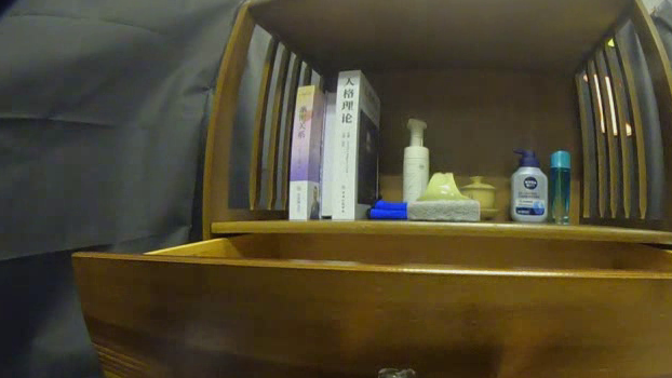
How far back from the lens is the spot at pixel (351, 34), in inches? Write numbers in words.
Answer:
twenty-three inches
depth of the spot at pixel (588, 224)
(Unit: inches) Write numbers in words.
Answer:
twenty inches
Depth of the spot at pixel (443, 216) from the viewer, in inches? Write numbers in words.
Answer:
thirteen inches
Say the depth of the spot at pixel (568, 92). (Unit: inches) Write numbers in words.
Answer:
twenty-three inches
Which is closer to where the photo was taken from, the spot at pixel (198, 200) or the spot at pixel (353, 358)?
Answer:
the spot at pixel (353, 358)
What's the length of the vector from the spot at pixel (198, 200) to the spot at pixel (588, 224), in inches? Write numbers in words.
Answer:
thirty-seven inches
